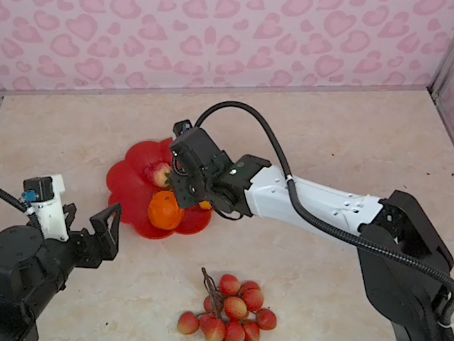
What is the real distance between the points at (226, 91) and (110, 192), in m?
0.430
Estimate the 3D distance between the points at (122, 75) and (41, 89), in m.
0.224
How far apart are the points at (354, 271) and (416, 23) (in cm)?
60.3
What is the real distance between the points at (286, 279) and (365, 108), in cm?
51.9
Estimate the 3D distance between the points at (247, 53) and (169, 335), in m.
0.677
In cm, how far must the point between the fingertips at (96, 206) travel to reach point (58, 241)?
11.2
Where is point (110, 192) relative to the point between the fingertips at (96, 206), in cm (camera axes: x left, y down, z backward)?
1.7, 1.0, -24.3
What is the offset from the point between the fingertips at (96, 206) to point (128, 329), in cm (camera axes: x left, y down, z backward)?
-3.7, 23.8, -10.6
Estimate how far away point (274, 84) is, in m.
1.265
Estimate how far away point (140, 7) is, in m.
1.084
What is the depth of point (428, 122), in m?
1.185
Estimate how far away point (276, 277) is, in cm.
91.8
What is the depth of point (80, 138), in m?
1.143
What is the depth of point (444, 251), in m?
0.548
